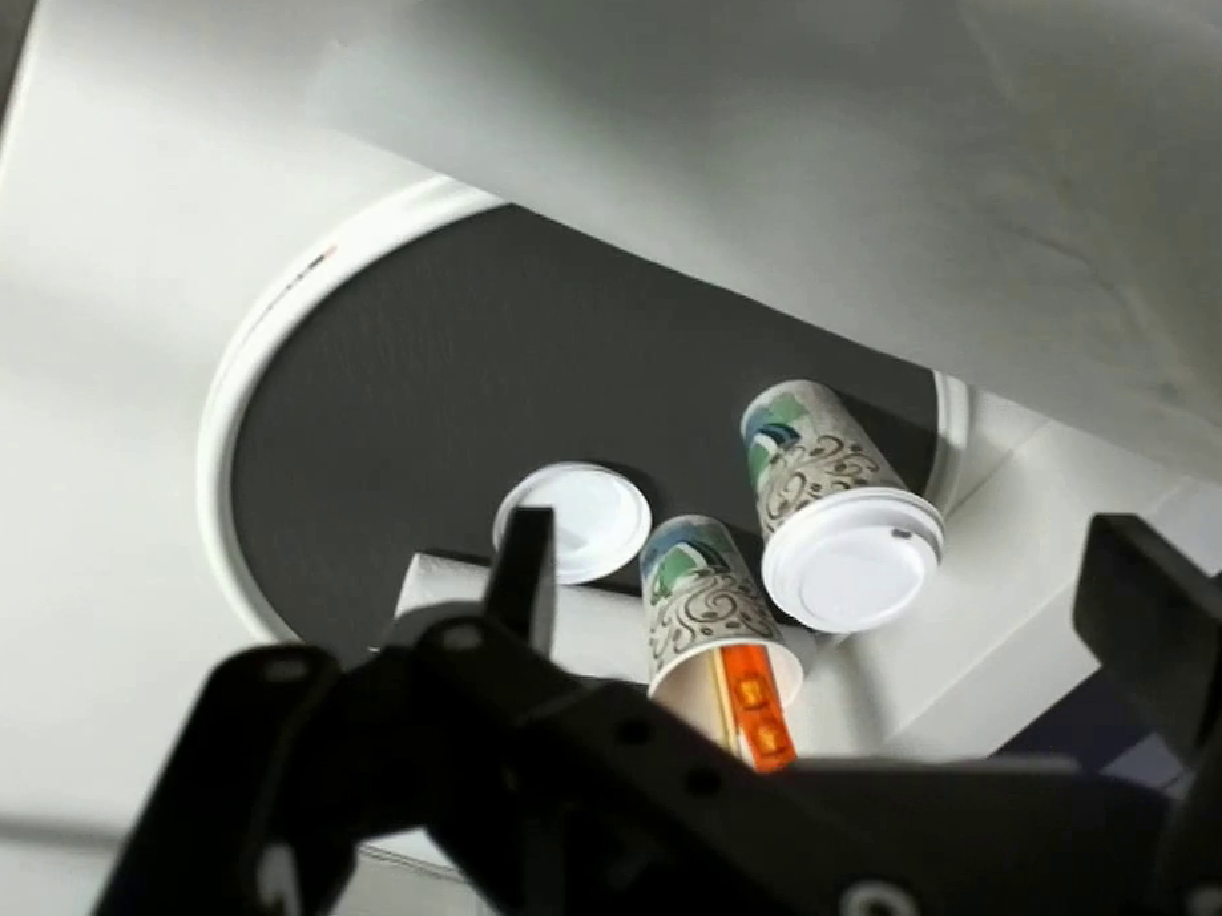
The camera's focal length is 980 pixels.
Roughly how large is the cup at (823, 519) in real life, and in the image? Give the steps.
Real size ≈ 13.5 cm
Opposite edges: (741, 424), (903, 611)
Size in pixels = √((903 - 741)² + (611 - 424)²) = 247 px
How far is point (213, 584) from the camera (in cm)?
60.0
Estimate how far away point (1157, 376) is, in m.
0.244
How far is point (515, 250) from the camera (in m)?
0.470
